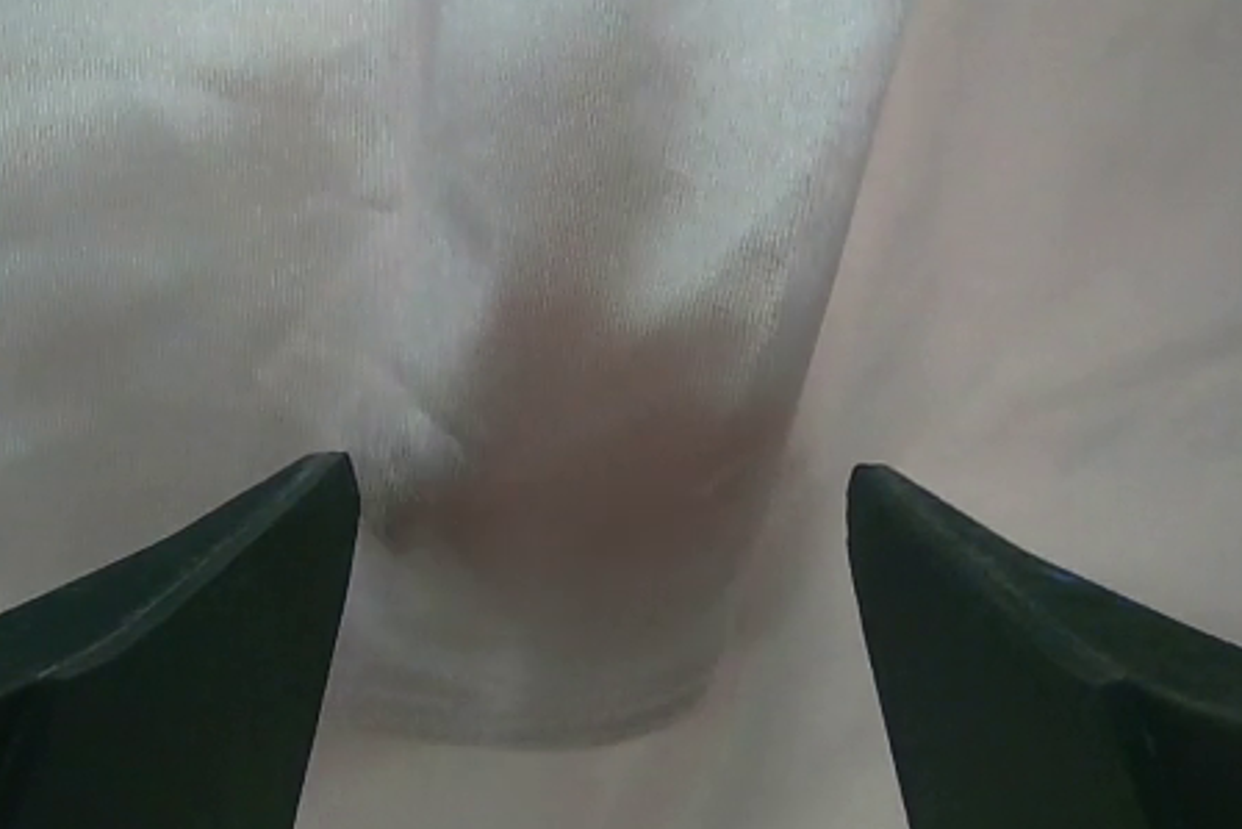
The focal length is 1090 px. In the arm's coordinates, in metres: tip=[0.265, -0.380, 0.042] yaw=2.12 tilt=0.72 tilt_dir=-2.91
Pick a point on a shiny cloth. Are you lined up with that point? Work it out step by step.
Shiny cloth: pixel (270, 70)
Spot straight below the gripper: (584, 471)
Offset right in the image ≈ -0.040 m
Offset up in the image ≈ 0.056 m
Image right, in the arm's axes = (cos(yaw), sin(yaw)) = (cos(2.12), sin(2.12)) = (-0.522, 0.853)
Image up, in the arm's axes = (-sin(yaw), cos(yaw)) = (-0.853, -0.522)
Move = offset right × image right + offset up × image up = -0.040 × (-0.522, 0.853) + 0.056 × (-0.853, -0.522) = (-0.027, -0.063) m
Goal = tip + move = (0.265, -0.380) + (-0.027, -0.063) = (0.238, -0.443) m
Length of the move = √((-0.027)² + (-0.063)²) = 0.069 m
Lined up (within 0.02 m)? 0.069 ≥ 0.02, so no
